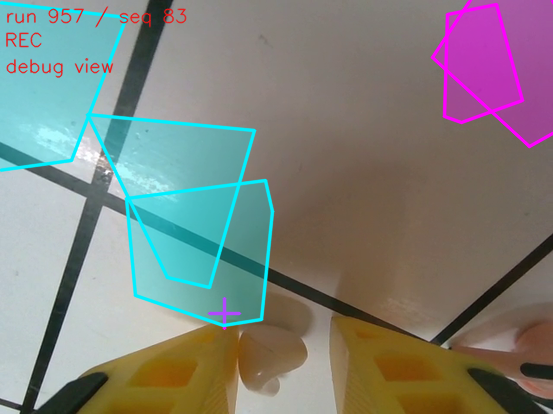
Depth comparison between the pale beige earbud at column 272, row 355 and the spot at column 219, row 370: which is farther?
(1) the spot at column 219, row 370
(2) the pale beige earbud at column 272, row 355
2
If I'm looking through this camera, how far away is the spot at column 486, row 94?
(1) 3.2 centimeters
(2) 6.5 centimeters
2
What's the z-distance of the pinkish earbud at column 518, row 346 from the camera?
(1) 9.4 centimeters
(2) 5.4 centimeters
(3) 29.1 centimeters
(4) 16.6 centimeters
1
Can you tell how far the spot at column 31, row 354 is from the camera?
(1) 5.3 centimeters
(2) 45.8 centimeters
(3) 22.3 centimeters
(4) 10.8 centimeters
4
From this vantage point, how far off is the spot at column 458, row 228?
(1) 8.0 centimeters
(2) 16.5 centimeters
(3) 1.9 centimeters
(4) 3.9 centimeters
1
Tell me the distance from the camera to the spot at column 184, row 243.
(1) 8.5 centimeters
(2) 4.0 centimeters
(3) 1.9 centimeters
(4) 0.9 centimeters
1
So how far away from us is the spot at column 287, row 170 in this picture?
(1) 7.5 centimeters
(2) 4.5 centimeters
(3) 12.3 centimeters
1
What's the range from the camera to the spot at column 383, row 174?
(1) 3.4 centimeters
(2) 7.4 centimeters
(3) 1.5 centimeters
2
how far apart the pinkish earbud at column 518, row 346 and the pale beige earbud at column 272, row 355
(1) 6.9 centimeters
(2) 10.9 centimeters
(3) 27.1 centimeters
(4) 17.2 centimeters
1
